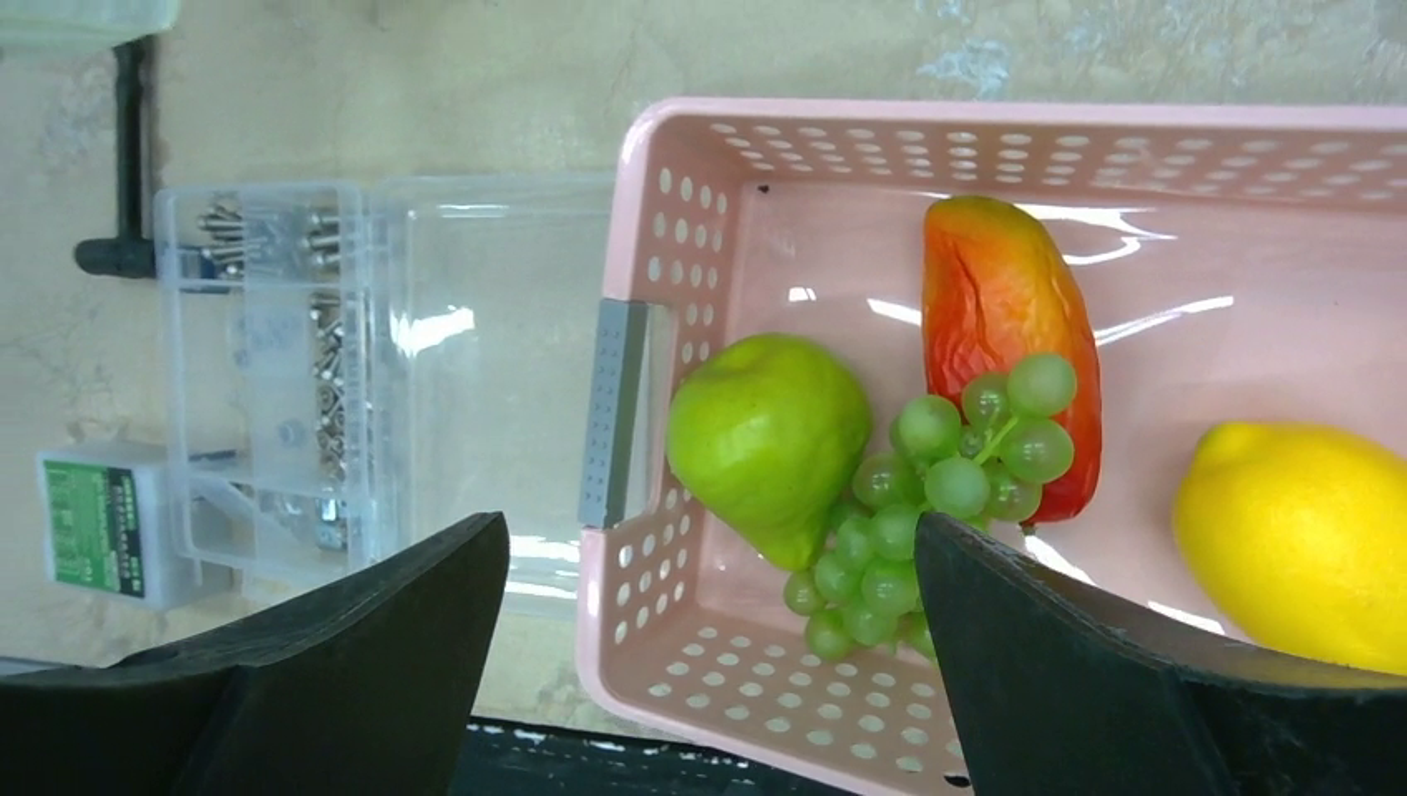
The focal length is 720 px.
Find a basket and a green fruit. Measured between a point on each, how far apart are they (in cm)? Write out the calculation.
Basket: at (1223, 211), depth: about 24.1 cm
Green fruit: at (769, 407), depth: about 23.9 cm
Difference across the image: about 16.8 cm
Depth difference = 24.1 - 23.9 = 0.2 cm
Distance = sqrt(difference across the image^2 + depth difference^2) = sqrt(16.8^2 + 0.2^2) = 16.8 cm
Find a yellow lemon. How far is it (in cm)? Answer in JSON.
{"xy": [1291, 496], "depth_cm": 19.8}
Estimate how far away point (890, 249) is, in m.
0.282
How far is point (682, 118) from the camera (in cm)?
22.4
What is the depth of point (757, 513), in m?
0.247
